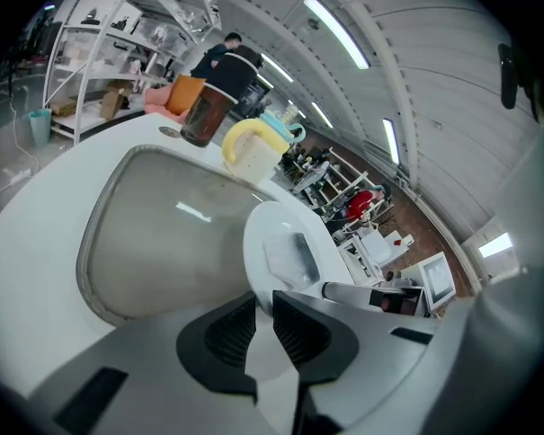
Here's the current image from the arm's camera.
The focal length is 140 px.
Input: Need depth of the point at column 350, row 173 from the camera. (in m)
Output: 3.806 metres
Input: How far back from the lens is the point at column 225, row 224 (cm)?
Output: 20.1 centimetres
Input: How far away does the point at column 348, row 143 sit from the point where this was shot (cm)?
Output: 418.1 centimetres
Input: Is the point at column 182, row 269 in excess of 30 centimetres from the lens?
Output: Nope
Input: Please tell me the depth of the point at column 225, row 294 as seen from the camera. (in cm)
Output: 13.0 centimetres
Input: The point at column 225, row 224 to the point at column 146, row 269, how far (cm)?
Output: 12.4 centimetres
